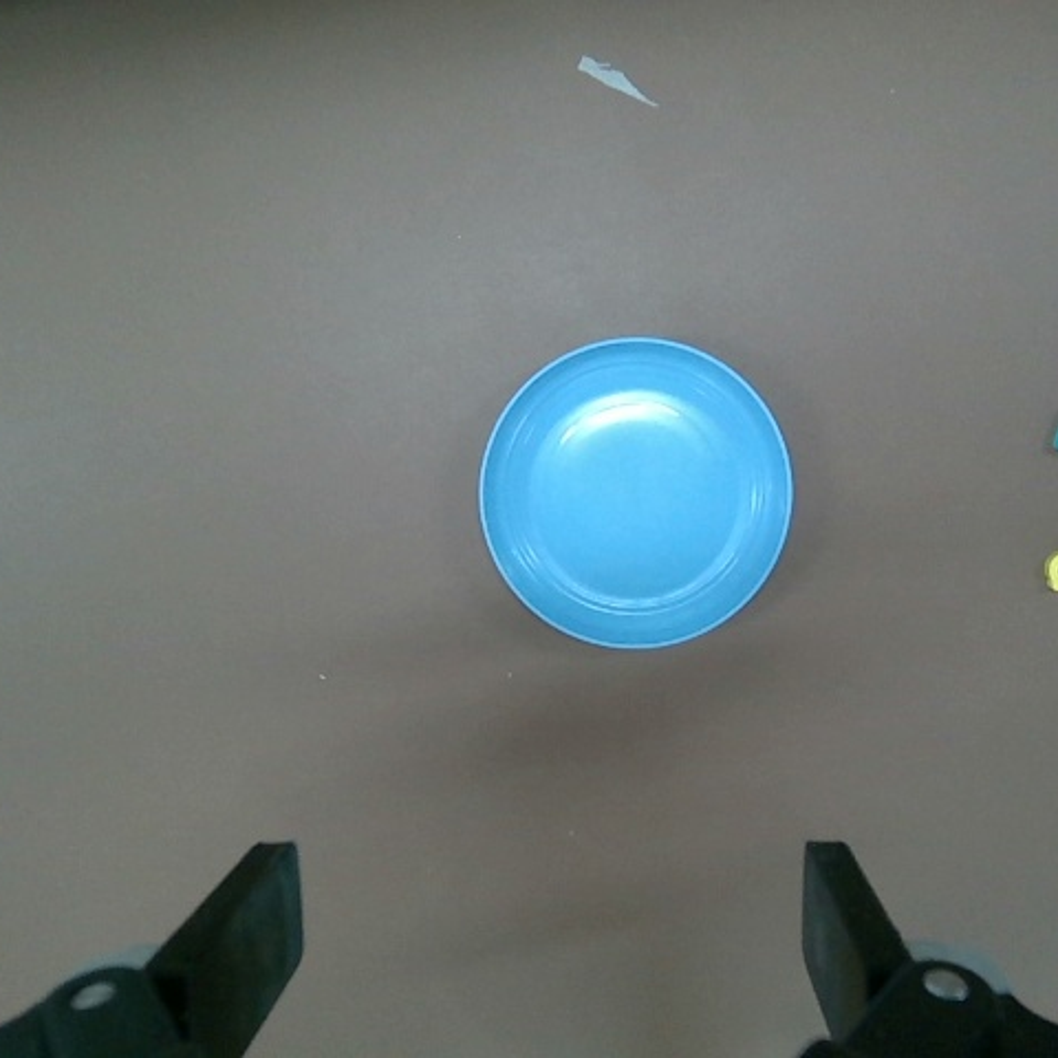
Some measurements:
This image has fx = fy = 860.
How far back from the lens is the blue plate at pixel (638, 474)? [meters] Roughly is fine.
around 0.56m

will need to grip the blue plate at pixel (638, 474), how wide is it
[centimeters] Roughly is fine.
around 20cm

